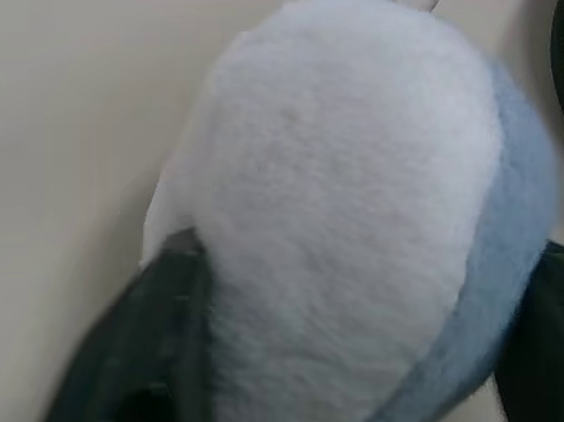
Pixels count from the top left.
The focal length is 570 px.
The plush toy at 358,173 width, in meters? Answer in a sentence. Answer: The real-world width of the plush toy at 358,173 is close to 0.055 m.
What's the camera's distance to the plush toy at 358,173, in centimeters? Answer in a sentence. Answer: The z-distance from the camera to the plush toy at 358,173 is 7.3 cm.
